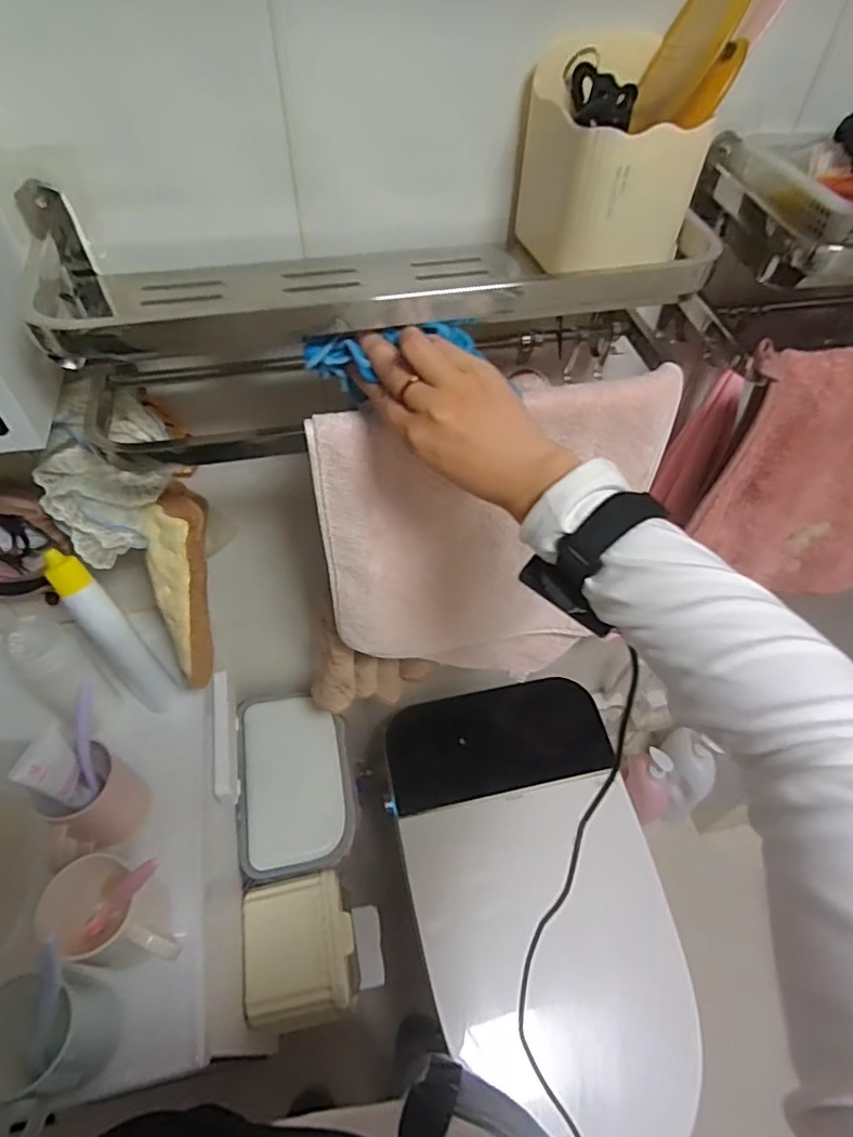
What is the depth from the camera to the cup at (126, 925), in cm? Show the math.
Edge pixels: (36, 937), (182, 938)
Actual size across the view ≈ 12.9 cm
Size in pixels = sqrt((182 - 36)^2 + (938 - 937)^2) = 146 px
Focal length ≈ 610 px
Distance from the camera = focal length * actual size / size in pixels = 610 * 12.9 / 146 = 53.9 cm
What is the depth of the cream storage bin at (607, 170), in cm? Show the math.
Edge pixels: (616, 31), (616, 268)
Actual size across the view ≈ 16.6 cm
Size in pixels = 268 - 31 = 237 px
Distance from the camera = focal length * actual size / size in pixels = 610 * 16.6 / 237 = 42.7 cm
